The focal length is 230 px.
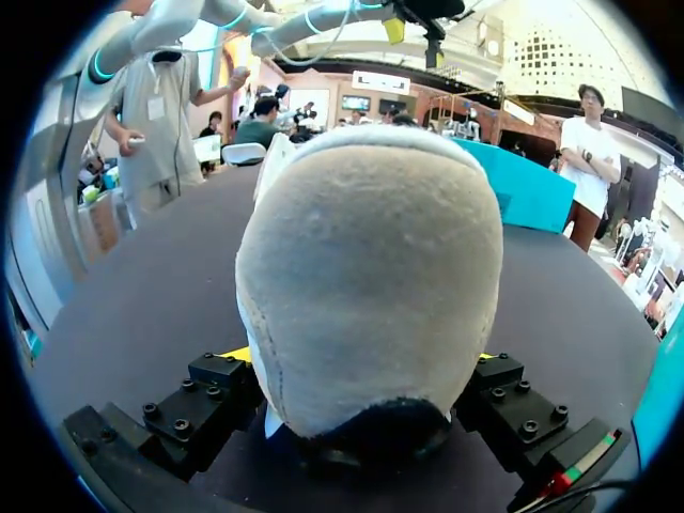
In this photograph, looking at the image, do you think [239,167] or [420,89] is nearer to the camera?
[239,167]

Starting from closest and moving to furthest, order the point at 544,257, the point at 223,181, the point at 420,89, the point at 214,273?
the point at 214,273
the point at 544,257
the point at 223,181
the point at 420,89

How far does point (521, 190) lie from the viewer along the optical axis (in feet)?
1.08

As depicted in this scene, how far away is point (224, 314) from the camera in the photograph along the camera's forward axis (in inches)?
5.84

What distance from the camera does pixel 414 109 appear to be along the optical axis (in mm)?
5205

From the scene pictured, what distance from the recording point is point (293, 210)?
50 mm

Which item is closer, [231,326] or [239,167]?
[231,326]

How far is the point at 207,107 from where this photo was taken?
252.6 cm

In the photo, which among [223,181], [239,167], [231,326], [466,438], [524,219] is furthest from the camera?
[239,167]

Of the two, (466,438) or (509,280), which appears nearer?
(466,438)

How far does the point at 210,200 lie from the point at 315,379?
1.458 feet

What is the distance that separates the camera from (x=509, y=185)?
326 mm

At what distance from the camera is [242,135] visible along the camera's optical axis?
4.603 feet

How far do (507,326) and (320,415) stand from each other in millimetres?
175

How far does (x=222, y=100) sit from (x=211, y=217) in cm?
443.3

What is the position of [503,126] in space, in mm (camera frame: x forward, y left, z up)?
(4298, -3992, 3700)

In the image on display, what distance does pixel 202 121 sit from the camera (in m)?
2.56

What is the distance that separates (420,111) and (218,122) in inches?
205.85

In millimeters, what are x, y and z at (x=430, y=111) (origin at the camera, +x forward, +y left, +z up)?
(5161, -2109, 4348)

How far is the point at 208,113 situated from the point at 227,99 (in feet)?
1.87

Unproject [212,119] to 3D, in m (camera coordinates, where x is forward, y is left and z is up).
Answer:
(2.544, 2.359, 2.347)

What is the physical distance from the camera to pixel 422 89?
4845mm

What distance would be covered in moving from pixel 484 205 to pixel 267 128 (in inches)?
71.92
